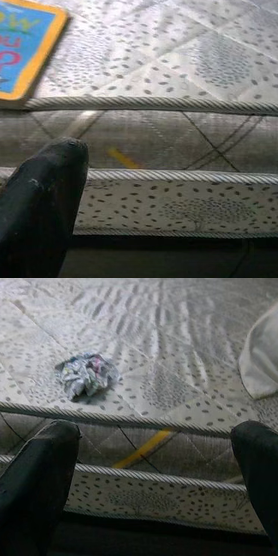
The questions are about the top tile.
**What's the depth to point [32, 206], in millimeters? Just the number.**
63

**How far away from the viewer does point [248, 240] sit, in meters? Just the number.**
0.413

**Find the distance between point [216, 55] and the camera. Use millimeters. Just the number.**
334

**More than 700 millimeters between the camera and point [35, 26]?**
No

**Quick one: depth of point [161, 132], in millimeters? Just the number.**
286

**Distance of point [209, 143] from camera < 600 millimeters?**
Yes

